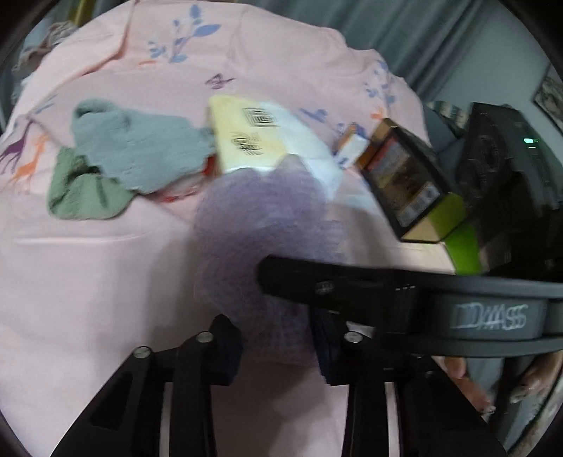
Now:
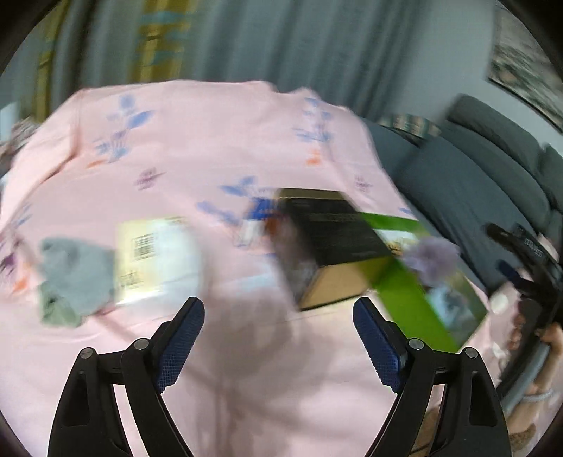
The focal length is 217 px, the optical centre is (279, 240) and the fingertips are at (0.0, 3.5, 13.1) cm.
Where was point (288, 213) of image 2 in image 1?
[394, 140]
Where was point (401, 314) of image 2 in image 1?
[464, 267]
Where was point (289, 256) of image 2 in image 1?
[391, 184]
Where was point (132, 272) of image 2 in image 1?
[249, 136]
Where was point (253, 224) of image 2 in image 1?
[359, 142]
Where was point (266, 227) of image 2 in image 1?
[362, 153]
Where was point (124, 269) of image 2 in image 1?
[239, 130]
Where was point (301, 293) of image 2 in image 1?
[411, 221]
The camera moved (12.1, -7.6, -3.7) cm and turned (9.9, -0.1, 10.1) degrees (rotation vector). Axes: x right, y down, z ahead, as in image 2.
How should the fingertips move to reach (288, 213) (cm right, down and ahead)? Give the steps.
Match in image 1: (394, 140)
Lens distortion: too large to triangulate
Depth by eye: about 27.2 cm
Right of the camera = (x - centre x) * depth / focal length = (288 - 279) * 27.2 / 217 = 1.1 cm
Down from the camera = (y - centre y) * depth / focal length = (213 - 240) * 27.2 / 217 = -3.4 cm
Offset = (right, down, depth) - fingertips = (1.1, -3.4, 27.2) - (0.0, 3.5, 13.1) = (1.1, -6.9, 14.1) cm
Between the fingers? no
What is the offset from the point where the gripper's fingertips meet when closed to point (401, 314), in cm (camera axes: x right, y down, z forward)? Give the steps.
Match in image 1: (464, 267)
Lens distortion: too large to triangulate
Depth by eye: about 26.3 cm
Right of the camera: about 17.6 cm
Down from the camera: about 10.6 cm
Offset = (right, down, depth) - fingertips = (17.6, 10.6, 26.3) - (0.0, 3.5, 13.1) = (17.6, 7.1, 13.2) cm
Between the fingers? no
